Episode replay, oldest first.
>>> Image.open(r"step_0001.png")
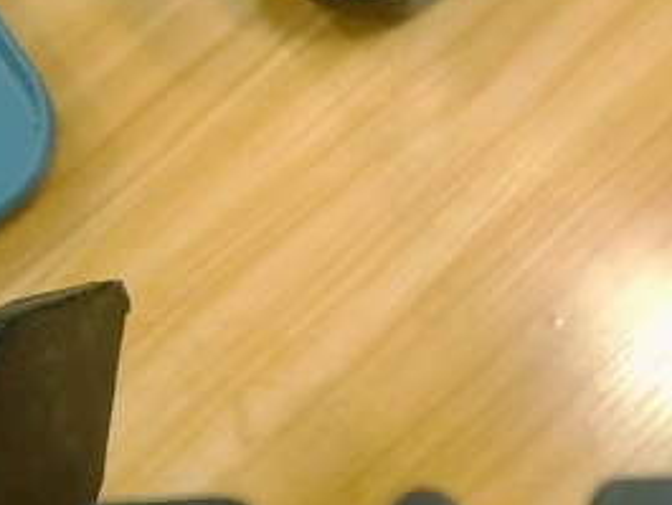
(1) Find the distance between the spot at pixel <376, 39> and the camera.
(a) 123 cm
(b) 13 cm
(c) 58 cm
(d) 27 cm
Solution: (d)
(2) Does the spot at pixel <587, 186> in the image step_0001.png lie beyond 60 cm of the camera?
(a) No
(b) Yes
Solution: (a)
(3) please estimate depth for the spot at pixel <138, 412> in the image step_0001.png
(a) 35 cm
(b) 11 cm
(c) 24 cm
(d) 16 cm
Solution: (c)
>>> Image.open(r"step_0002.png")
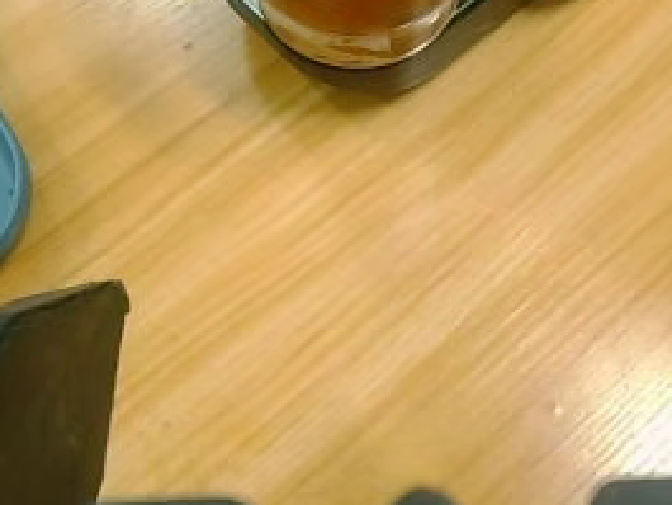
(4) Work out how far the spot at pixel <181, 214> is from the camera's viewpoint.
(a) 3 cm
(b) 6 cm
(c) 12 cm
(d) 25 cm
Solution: (d)
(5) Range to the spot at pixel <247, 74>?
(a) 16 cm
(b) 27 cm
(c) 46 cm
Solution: (b)
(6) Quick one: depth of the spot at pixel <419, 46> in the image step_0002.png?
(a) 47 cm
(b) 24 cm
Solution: (b)
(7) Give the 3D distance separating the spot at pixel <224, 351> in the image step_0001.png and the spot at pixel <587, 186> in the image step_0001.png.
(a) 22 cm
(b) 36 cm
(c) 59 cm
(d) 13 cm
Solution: (d)
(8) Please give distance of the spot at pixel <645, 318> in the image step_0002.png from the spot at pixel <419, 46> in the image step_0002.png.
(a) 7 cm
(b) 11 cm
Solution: (b)
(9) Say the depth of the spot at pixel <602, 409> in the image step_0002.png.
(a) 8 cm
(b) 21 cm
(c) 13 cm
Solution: (b)
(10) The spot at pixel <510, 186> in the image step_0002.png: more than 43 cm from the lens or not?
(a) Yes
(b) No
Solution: (b)
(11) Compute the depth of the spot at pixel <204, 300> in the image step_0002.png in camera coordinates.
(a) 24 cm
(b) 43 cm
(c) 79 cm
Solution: (a)
